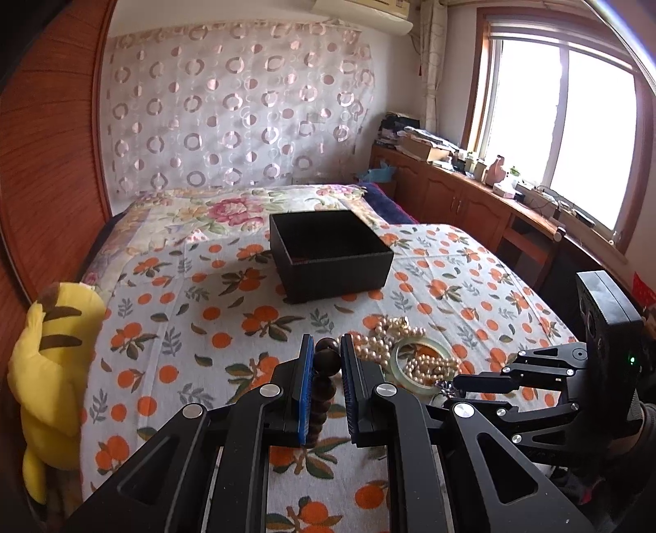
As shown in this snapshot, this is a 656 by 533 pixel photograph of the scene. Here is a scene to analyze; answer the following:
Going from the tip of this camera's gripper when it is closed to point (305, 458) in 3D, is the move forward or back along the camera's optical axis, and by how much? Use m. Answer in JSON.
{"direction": "forward", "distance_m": 0.025}

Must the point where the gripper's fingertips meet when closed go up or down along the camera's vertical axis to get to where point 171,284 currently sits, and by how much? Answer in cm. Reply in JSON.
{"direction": "up", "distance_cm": 2.8}

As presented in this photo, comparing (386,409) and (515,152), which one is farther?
(515,152)

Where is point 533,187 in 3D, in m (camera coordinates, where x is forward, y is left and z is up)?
(1.205, -1.398, 0.624)

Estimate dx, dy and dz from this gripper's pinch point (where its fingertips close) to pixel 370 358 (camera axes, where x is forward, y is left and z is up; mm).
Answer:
(98, -41, -40)

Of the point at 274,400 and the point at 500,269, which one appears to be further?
the point at 500,269

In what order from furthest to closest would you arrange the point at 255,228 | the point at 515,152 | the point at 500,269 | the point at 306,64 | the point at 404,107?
the point at 404,107
the point at 306,64
the point at 515,152
the point at 255,228
the point at 500,269

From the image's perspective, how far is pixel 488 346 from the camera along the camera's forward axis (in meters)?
0.260

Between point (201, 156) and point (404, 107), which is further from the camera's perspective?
point (404, 107)

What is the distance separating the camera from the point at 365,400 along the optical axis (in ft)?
0.248

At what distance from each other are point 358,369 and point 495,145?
7.315 ft

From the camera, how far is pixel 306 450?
0.528ft

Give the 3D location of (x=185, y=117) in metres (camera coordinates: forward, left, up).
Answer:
(1.422, 1.092, 1.244)

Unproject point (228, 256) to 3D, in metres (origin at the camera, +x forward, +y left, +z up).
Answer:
(0.348, 0.144, 0.034)

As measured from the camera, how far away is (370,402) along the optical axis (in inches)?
2.95

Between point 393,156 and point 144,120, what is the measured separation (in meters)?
2.090

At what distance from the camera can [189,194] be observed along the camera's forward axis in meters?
1.187

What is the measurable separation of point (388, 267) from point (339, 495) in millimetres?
252

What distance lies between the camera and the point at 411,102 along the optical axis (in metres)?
1.934

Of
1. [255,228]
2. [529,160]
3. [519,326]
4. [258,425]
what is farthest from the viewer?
[529,160]

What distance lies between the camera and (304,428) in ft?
0.223

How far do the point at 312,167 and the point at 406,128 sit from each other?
0.885 metres

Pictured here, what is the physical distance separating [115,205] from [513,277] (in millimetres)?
2538

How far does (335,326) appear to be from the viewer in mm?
268

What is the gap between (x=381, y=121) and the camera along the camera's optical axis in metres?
2.013

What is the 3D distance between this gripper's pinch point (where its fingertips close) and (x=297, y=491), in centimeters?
11.9

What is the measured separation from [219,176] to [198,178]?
185 millimetres
